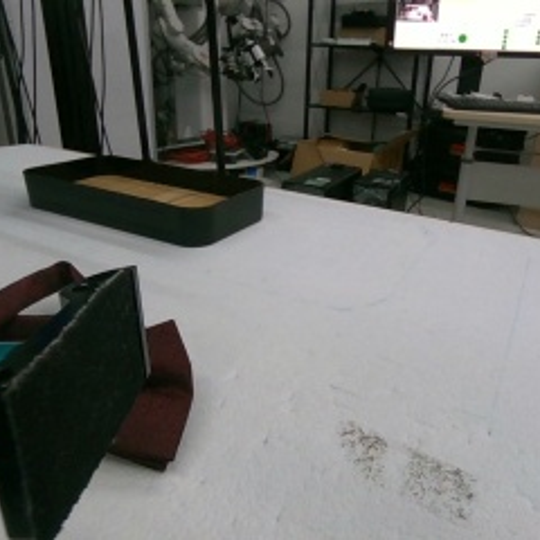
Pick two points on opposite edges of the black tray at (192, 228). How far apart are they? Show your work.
Actual size ≈ 20.2 cm
Edges: (26, 181), (259, 218)
Apparent size = √((259 − 26)² + (218 − 181)²) = 236 px
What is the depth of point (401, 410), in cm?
20.3
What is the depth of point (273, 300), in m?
0.287
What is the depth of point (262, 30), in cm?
297.8
